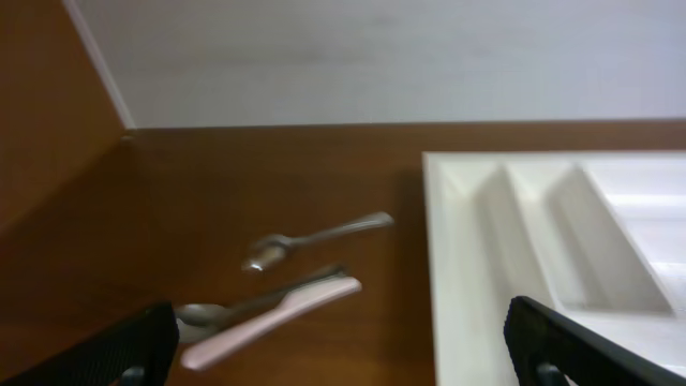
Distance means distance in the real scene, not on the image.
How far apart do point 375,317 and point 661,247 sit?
306mm

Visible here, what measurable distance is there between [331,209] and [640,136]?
481mm

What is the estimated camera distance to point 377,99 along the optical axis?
60.2 cm

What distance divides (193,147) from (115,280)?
293mm

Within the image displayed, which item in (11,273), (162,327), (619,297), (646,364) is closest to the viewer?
(646,364)

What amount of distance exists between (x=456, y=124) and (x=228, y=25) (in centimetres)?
41.3

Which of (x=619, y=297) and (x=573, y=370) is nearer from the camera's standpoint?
(x=573, y=370)

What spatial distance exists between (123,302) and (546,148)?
0.588 m

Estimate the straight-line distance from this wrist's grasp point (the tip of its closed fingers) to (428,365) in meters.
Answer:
0.233

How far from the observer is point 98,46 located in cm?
62.4

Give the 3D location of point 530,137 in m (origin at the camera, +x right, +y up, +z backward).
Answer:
(0.292, 0.089, -0.545)

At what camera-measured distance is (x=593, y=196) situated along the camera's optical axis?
0.369 meters

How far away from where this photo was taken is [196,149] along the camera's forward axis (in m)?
0.617

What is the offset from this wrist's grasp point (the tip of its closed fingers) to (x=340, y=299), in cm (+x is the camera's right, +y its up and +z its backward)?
(-0.4, -7.1, -25.1)

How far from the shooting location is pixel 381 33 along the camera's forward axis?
0.538 m

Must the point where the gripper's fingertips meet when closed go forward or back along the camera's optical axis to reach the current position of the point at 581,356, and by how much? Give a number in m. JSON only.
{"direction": "back", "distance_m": 0.028}

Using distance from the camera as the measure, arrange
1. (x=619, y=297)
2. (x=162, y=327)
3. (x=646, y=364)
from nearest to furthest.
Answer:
(x=646, y=364) → (x=162, y=327) → (x=619, y=297)

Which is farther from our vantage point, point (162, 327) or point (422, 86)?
point (422, 86)

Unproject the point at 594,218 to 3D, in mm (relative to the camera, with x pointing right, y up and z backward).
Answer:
(261, -25, -360)

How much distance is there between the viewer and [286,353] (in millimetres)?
308

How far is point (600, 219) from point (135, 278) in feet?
1.652

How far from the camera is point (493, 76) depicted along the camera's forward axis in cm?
54.9

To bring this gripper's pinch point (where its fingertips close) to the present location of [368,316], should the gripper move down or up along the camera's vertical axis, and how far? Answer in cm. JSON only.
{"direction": "down", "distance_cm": 8.2}

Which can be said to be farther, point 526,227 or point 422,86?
point 422,86

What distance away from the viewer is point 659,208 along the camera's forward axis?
0.398 metres

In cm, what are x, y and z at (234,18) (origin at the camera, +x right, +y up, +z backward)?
(-17.9, 28.4, -55.9)

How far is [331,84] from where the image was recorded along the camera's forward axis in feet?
1.964
